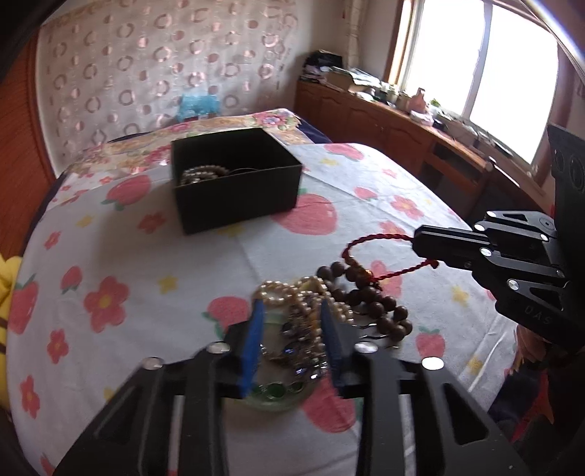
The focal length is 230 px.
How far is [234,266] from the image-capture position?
0.631 feet

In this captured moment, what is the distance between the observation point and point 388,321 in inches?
5.94

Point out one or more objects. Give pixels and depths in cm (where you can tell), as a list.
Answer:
- black open box (234, 179): 18.8 cm
- green glass bangle (274, 394)
- wooden sideboard (402, 128): 114.4 cm
- red cord (373, 237)

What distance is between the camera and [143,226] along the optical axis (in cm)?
20.9

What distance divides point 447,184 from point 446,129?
414 millimetres

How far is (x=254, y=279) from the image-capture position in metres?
0.18

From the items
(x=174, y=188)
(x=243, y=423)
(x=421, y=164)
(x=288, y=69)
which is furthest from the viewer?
(x=288, y=69)

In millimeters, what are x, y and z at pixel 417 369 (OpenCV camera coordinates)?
(46, 44, 65)

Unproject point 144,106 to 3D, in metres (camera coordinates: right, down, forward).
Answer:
(-1.236, -1.198, 1.292)

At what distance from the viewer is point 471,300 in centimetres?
19.5

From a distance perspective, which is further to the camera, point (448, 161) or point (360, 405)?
point (448, 161)

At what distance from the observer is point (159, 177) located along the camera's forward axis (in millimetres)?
273

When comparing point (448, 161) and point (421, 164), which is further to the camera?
point (421, 164)

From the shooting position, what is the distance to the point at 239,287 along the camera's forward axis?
0.585 ft

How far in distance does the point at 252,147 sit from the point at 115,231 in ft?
0.70

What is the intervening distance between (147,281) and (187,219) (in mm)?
69

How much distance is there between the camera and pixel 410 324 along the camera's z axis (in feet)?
0.52

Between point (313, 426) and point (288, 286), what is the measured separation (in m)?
0.11
